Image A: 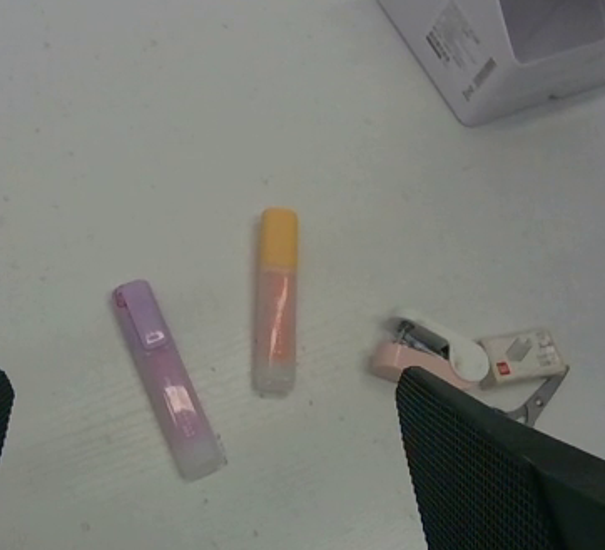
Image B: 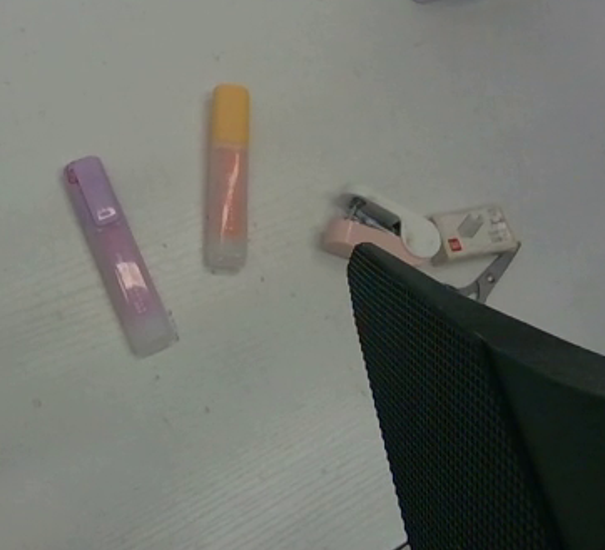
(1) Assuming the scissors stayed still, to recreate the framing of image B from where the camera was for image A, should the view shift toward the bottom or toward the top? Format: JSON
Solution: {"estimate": "toward the bottom"}
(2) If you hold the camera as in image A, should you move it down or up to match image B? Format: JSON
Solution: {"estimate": "down"}
